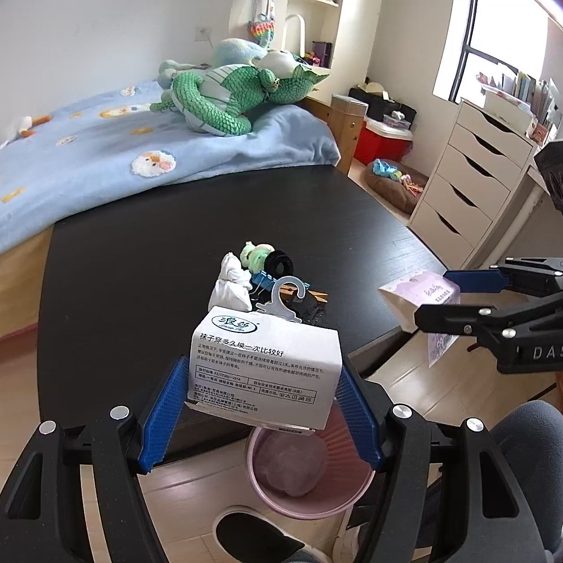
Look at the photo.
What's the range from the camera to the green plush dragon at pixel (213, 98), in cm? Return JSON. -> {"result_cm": 45.4}
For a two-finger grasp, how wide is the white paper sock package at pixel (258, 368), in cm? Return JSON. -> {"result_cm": 6.3}
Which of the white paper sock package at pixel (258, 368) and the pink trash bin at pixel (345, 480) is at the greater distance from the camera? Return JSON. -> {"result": "pink trash bin"}
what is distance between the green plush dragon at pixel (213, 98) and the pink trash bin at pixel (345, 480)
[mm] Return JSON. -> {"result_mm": 803}
